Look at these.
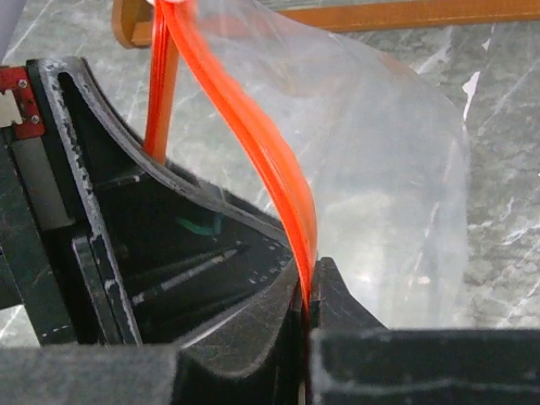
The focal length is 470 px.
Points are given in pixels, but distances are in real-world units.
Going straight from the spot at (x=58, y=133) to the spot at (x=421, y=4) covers 32.9 cm.
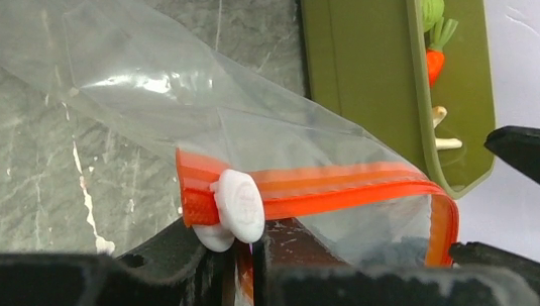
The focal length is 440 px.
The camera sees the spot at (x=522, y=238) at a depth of 77.9 cm.
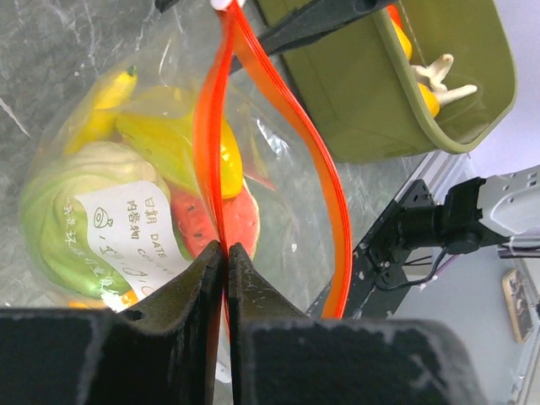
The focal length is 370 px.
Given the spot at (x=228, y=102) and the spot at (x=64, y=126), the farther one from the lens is the spot at (x=228, y=102).
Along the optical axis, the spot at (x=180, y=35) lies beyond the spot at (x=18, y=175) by 11.1 cm.
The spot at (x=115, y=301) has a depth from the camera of 18.9 cm.
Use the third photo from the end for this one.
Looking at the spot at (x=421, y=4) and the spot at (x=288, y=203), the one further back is the spot at (x=421, y=4).
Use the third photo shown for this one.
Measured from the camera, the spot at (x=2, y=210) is 27.6 cm away.
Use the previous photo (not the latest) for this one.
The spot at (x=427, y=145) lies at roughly 43.6 cm from the camera.
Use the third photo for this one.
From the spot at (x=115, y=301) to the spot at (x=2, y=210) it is 16.6 cm.
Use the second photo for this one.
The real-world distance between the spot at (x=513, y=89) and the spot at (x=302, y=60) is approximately 39.5 cm.
